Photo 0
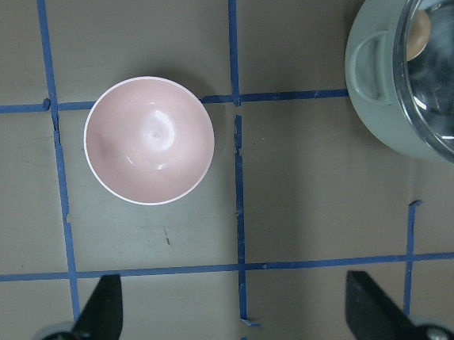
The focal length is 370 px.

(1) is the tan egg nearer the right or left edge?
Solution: Right
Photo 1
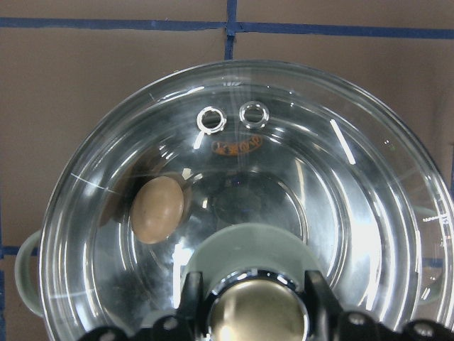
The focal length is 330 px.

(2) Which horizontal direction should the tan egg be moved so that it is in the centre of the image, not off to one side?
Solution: Right
